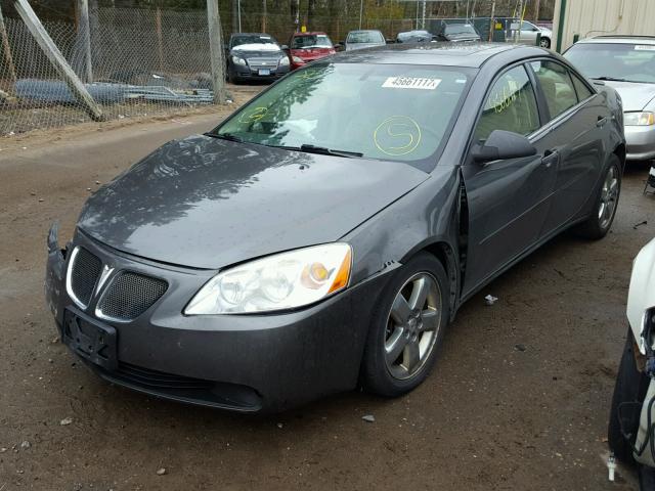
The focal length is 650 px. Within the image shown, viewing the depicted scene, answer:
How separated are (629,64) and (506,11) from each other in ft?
129

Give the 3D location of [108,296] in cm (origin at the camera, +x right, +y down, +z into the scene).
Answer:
(-89, 21, 264)

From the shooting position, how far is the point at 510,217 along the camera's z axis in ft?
12.4

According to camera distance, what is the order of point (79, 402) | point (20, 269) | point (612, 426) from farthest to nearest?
point (20, 269), point (79, 402), point (612, 426)

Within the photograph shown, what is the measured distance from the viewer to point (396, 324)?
3000 mm

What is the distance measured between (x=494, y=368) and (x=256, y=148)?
176 cm

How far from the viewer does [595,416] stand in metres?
3.03

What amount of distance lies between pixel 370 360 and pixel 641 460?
3.61ft

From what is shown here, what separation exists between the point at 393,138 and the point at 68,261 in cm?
177

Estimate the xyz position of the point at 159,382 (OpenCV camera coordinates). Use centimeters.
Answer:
(-68, 55, 264)

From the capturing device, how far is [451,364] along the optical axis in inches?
136

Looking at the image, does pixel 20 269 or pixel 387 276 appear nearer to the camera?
pixel 387 276

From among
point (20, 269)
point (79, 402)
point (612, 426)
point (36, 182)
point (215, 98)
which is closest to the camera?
point (612, 426)

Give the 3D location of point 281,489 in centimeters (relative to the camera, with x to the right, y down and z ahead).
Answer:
(-18, 95, 254)

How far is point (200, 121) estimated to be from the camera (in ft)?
37.7

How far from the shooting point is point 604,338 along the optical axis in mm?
3799

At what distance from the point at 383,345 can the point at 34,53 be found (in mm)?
9519

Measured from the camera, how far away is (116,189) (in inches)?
130

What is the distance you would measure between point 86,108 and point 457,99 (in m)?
8.35

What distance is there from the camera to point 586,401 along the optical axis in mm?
3148

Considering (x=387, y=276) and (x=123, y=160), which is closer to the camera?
(x=387, y=276)

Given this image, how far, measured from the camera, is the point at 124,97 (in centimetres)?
1170

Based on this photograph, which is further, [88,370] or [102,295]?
[88,370]
